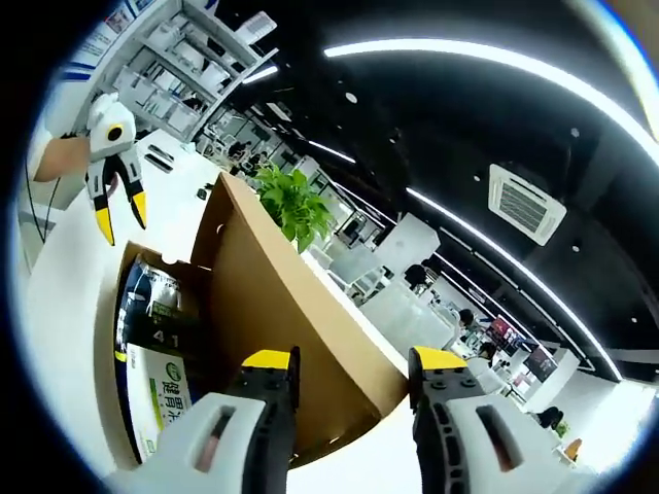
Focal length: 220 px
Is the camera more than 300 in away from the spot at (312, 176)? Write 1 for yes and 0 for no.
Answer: 0
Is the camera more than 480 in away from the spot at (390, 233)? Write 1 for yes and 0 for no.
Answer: 0
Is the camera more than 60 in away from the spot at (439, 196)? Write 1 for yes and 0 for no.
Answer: 1
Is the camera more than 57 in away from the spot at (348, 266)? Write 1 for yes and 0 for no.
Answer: 1
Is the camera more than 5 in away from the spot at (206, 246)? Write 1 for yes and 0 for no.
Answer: 1
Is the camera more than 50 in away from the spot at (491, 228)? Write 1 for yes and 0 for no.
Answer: 1
